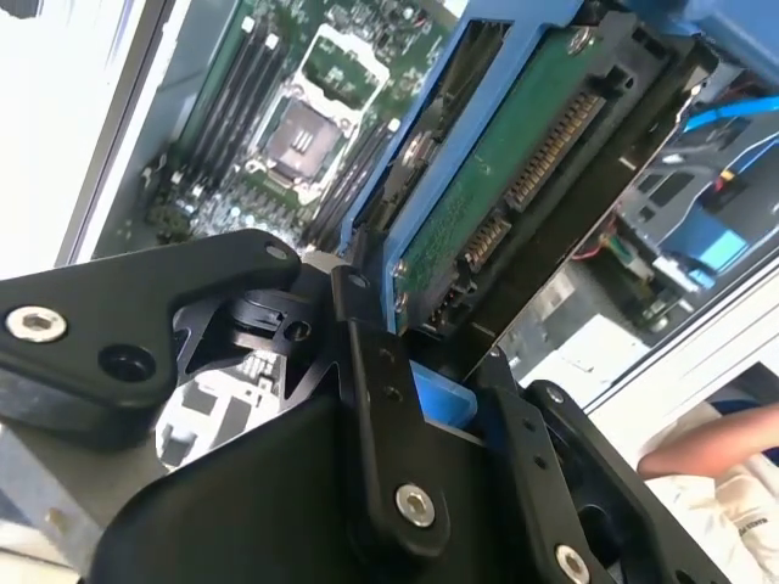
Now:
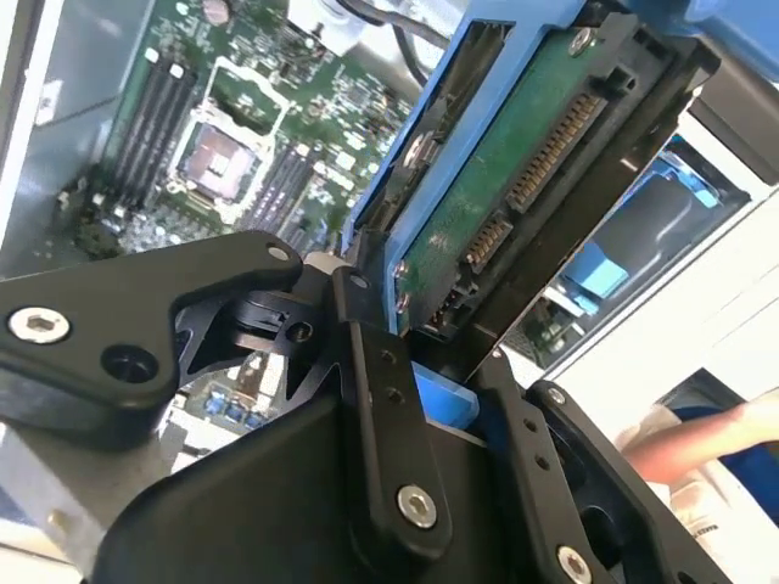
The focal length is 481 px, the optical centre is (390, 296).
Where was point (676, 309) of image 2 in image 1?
hidden
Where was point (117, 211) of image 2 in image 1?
[194, 190]
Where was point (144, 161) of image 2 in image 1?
[225, 138]
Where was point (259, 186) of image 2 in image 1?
[342, 165]
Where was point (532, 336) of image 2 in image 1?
[631, 314]
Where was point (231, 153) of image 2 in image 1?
[316, 130]
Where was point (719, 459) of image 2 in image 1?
[764, 452]
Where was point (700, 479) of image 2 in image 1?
[745, 473]
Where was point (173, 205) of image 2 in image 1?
[250, 184]
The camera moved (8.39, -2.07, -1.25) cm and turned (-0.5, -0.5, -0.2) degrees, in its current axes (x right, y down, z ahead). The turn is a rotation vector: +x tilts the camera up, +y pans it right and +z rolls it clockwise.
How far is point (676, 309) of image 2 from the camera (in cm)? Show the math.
Same point in image 1: hidden, so can't triangulate
Estimated depth ≈ 56.5 cm
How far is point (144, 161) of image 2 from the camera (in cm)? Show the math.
Same point in image 1: (225, 138)
Lens distortion: small
Without the rotation = (225, 138) rotated by (0.5, 0.5, 0.2) degrees = (230, 133)
Parallax in x = 230 − 144 = 86 px
Pixels from centre = 230 − 390 = -160 px
Depth = (focal length × move right − pixels from centre × move ahead) / parallax = (481 × 8.39 − (-160) × (-1.25)) / 86 = (4035.59 − 200) / 86 = 3835.59 / 86 = 44.6 cm
